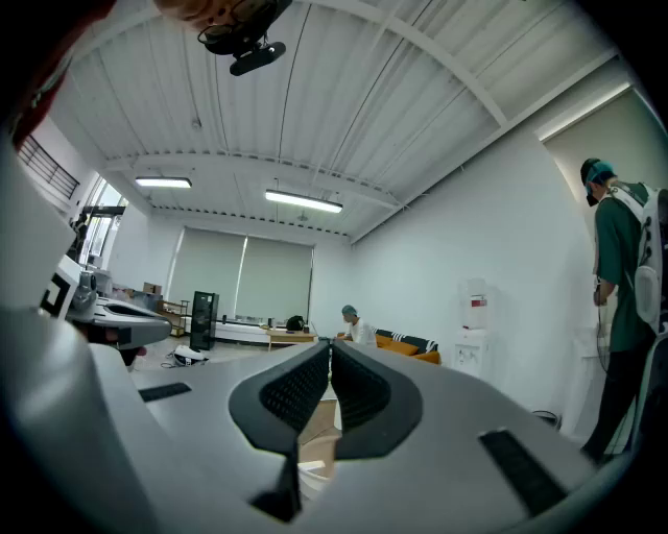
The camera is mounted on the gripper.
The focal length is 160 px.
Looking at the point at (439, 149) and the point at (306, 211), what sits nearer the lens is the point at (439, 149).
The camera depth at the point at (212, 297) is 2.34 m.
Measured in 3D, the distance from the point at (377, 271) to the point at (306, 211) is 1.84 m.
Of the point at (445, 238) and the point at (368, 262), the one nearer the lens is the point at (445, 238).
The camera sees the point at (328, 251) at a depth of 3.86 m.
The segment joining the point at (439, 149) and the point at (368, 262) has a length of 2.35 m.
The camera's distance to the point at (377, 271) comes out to 2.99 m.
